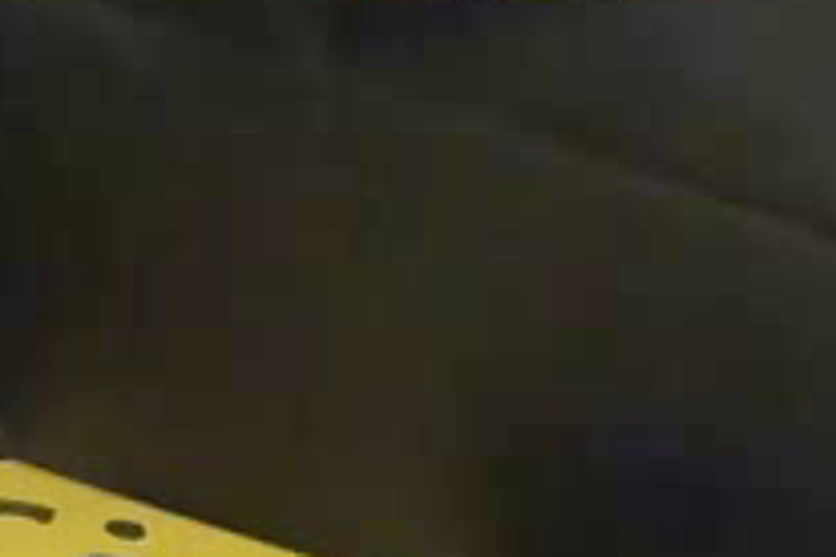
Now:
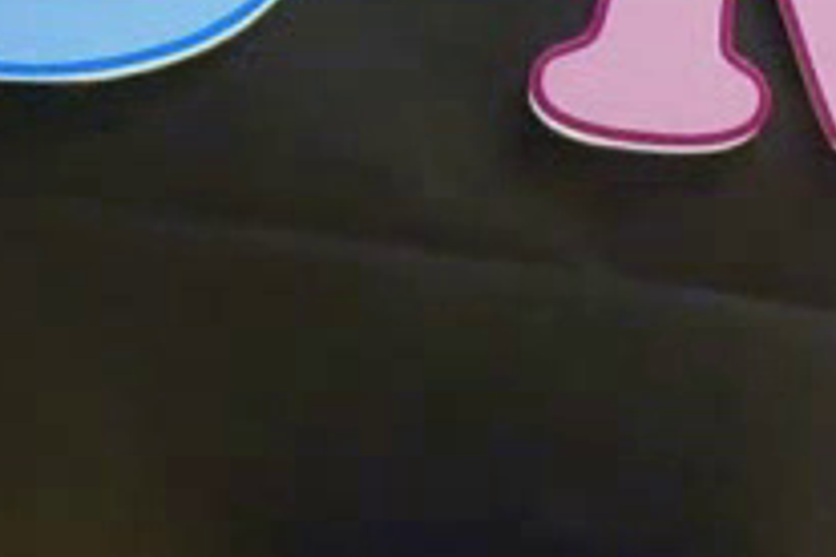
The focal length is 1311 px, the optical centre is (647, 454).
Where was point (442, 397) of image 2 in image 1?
[776, 376]
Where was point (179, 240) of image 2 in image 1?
[550, 168]
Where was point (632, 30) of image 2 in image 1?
out of view
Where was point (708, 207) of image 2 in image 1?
out of view
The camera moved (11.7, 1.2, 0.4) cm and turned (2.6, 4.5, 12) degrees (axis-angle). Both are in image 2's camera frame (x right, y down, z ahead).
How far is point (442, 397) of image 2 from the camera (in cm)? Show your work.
Same point in image 1: (776, 376)
Lens distortion: too large to triangulate
Depth ≈ 69.6 cm
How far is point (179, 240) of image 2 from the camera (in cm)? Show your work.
Same point in image 1: (550, 168)
Lens distortion: too large to triangulate
Depth ≈ 65.9 cm
